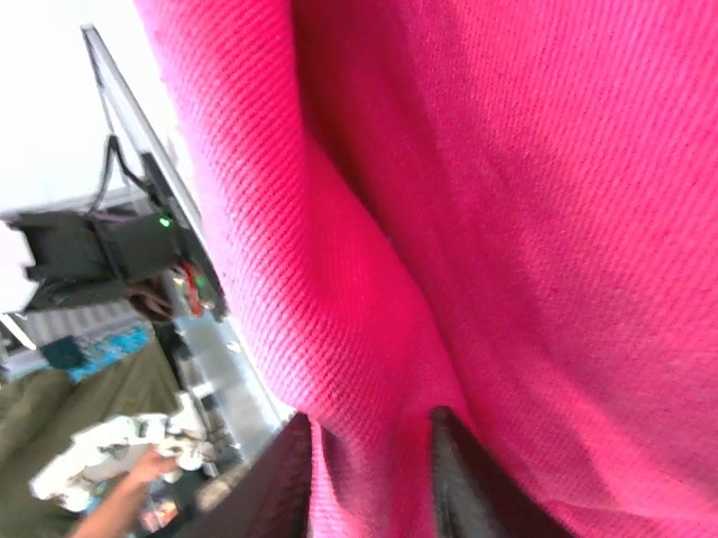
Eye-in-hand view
How far does the point at <302, 365> lie from the point of view of this shot? Measure in cm. Answer in JSON. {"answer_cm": 8.2}
distance camera the point at <579, 103>
Measure in cm. Answer in JSON. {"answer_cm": 7.1}
Give me the direct distance from the point at <222, 79> to the point at <592, 489>. Measure in cm. Answer in JSON. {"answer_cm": 11.1}
